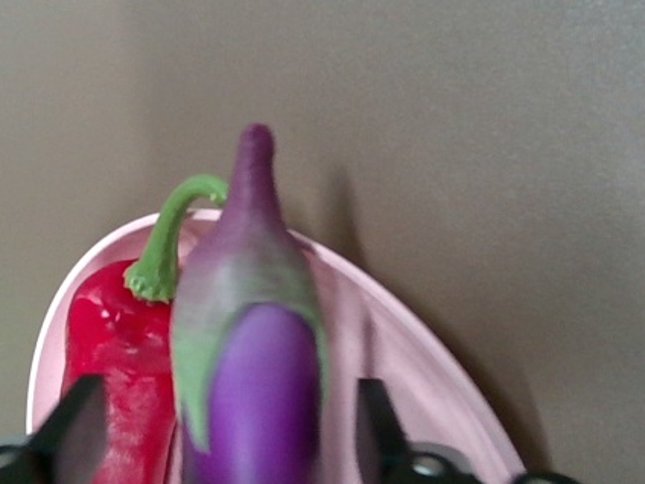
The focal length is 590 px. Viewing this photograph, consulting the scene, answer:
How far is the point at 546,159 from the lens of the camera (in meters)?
0.145

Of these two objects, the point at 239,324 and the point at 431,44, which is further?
the point at 431,44

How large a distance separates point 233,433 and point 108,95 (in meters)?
0.151

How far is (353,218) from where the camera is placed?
0.568 feet

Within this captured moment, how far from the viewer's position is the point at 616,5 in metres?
0.133

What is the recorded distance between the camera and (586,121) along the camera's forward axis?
0.139 m

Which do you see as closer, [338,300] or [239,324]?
[239,324]

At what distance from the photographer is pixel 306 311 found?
13.2cm

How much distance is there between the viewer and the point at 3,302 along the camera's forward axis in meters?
0.279

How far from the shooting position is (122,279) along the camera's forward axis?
17.7 centimetres

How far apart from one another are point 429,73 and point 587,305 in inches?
2.70

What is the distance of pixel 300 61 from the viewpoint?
0.176m

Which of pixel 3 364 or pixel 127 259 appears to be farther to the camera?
pixel 3 364

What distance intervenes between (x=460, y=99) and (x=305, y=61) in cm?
4.9

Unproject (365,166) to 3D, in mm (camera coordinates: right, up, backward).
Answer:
(12, 22, -169)

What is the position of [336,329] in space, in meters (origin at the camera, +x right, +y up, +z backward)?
(0.004, -0.025, -0.173)

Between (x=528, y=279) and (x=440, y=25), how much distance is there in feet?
0.224

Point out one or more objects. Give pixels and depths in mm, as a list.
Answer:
- purple eggplant (257, 378): 125 mm
- red chili pepper (119, 378): 180 mm
